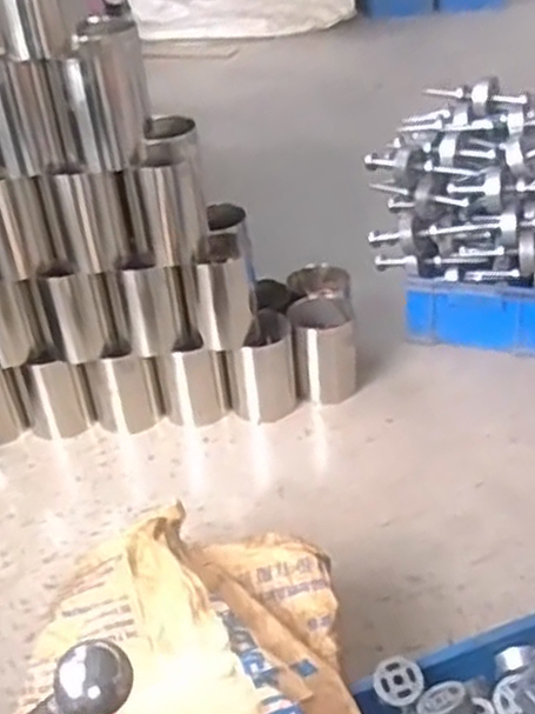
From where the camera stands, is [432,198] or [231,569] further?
[432,198]

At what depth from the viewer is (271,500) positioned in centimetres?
135.2

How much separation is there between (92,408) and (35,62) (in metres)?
0.571

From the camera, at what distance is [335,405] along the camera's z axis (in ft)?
5.153

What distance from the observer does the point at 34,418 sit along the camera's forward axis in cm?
153.3

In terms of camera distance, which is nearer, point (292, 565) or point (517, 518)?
point (292, 565)

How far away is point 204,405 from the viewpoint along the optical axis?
5.055ft

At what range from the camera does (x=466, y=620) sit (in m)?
1.139

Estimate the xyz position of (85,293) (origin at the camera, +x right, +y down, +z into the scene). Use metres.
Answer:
(-0.288, -0.100, 1.410)

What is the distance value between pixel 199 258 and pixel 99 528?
0.450 metres

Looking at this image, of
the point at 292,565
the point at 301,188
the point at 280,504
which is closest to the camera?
the point at 292,565

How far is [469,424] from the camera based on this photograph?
4.822 ft

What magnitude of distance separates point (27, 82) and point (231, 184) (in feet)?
4.679

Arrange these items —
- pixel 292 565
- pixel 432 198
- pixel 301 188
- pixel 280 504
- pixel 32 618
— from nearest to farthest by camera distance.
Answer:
pixel 292 565
pixel 32 618
pixel 280 504
pixel 432 198
pixel 301 188

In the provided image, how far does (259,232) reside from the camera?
246.4cm

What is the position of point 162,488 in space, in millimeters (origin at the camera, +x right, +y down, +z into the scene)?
(-168, 212, 1406)

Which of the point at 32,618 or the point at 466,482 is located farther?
the point at 466,482

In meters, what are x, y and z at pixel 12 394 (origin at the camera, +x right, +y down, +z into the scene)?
(-0.432, 0.065, 1.508)

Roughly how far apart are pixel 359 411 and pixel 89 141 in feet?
2.164

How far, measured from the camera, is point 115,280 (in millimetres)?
1402

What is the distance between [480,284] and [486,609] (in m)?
0.666

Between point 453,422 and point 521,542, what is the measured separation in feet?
0.977

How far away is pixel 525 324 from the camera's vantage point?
1622 millimetres
